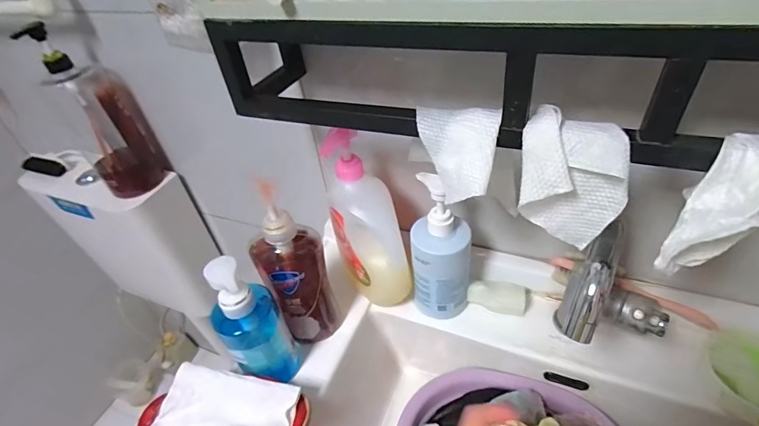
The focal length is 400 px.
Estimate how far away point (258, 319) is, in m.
0.423
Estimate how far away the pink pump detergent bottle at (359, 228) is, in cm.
52.2
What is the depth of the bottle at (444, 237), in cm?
49.9
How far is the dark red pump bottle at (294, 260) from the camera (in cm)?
47.3
